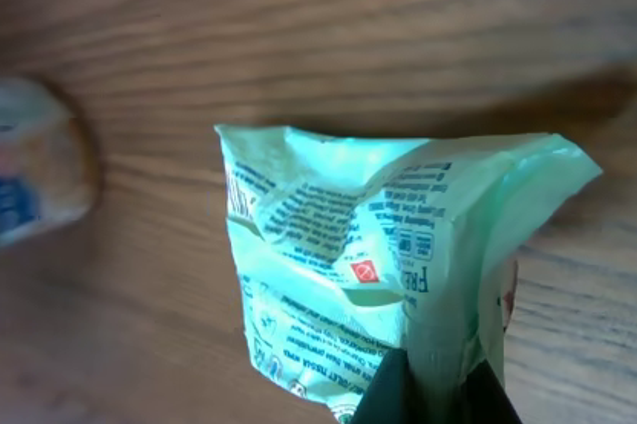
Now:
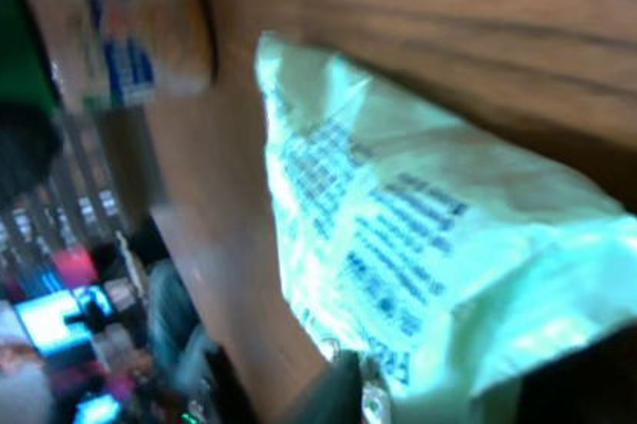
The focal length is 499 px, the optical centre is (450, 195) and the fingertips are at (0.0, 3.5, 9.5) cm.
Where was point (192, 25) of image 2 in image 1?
[76, 150]
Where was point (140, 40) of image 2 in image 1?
[26, 172]
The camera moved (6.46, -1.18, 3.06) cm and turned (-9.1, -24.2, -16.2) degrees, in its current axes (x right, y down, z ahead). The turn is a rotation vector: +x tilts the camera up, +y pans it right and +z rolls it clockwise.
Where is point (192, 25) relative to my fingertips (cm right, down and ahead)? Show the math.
Same point in image 1: (76, 150)
Lens distortion: small
Corrected for the turn = (76, 150) rotated by (9.1, 24.2, 16.2) degrees = (361, 22)
Shift in x = 361 − 192 = 169 px
Pixels from centre = 361 − 450 = -89 px
Depth = (focal length × move right − pixels from centre × move ahead) ÷ shift = (499 × 6.46 − (-89) × 3.06) ÷ 169 = (3223.54 − (-272.34)) ÷ 169 = 3495.88 ÷ 169 = 20.7 cm
Right of the camera = (x − centre x) × depth ÷ focal length = (192 − 450) × 20.7 ÷ 499 = -10.7 cm
Down from the camera = (y − centre y) × depth ÷ focal length = (25 − 195) × 20.7 ÷ 499 = -7.1 cm
Offset = (right, down, depth) − fingertips = (-10.7, -7.1, 20.7) − (0.0, 3.5, 9.5) = (-10.7, -10.6, 11.2) cm
Between the fingers? no
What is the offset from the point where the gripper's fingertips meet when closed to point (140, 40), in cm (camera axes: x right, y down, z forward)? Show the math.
Same point in image 1: (26, 172)
Lens distortion: small
Corrected for the turn = (26, 172) rotated by (9.1, 24.2, 16.2) degrees = (324, 33)
Shift in x = 324 − 140 = 184 px
Pixels from centre = 324 − 450 = -126 px
Depth = (focal length × move right − pixels from centre × move ahead) ÷ shift = (499 × 6.46 − (-126) × 3.06) ÷ 184 = (3223.54 − (-385.56)) ÷ 184 = 3609.1 ÷ 184 = 19.6 cm
Right of the camera ≈ -12.3 cm
Down from the camera ≈ -6.2 cm
Offset = (right, down, depth) − fingertips = (-12.3, -6.2, 19.6) − (0.0, 3.5, 9.5) = (-12.3, -9.7, 10.1) cm
Between the fingers? no
